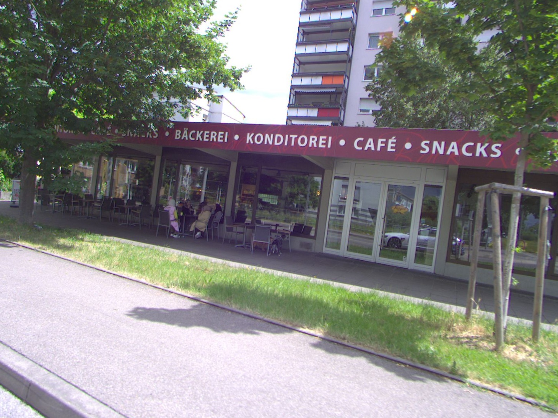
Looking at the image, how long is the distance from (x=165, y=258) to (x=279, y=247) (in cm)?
418

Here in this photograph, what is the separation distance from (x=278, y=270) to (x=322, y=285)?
2003mm

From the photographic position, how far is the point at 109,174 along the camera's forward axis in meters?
19.5

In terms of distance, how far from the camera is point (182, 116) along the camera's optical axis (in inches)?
457

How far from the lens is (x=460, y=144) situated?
849cm

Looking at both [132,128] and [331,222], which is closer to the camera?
[132,128]

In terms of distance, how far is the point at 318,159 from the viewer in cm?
1103

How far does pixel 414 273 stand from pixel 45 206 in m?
17.3

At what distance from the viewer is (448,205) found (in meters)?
11.1

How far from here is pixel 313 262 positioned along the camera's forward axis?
10.9 m

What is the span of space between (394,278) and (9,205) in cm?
1732

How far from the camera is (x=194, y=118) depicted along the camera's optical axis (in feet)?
37.5

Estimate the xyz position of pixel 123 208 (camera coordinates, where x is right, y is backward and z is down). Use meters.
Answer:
(-6.20, -14.74, -0.02)

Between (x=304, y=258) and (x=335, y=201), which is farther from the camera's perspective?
(x=335, y=201)

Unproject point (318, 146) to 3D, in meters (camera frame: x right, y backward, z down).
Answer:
(0.99, -9.74, -1.54)

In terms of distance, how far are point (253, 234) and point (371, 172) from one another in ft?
13.7

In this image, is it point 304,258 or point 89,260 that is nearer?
point 89,260

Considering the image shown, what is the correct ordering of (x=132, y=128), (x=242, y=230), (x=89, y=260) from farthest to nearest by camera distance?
(x=242, y=230) > (x=132, y=128) > (x=89, y=260)

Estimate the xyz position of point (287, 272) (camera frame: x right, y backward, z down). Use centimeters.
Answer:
(19, -907, 148)

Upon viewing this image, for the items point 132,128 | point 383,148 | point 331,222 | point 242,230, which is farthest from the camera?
point 242,230

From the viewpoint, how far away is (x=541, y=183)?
404 inches

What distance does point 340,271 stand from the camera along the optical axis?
10098mm

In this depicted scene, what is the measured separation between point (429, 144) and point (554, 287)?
515cm
